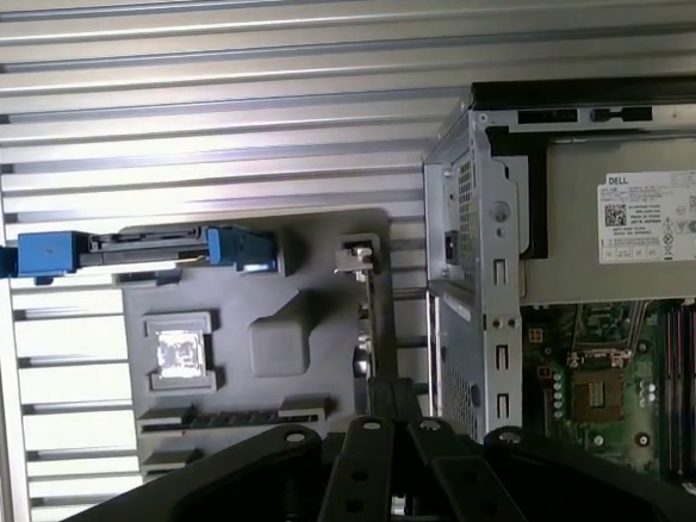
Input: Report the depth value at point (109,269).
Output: 23.3 cm or so.
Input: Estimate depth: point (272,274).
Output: Estimated at 37.2 cm.
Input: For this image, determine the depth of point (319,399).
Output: Looks like 37.4 cm.
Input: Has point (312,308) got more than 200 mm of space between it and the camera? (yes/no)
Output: Yes
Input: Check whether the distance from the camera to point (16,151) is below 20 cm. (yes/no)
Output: No
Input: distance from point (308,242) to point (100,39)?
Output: Roughly 23.3 cm in a straight line.
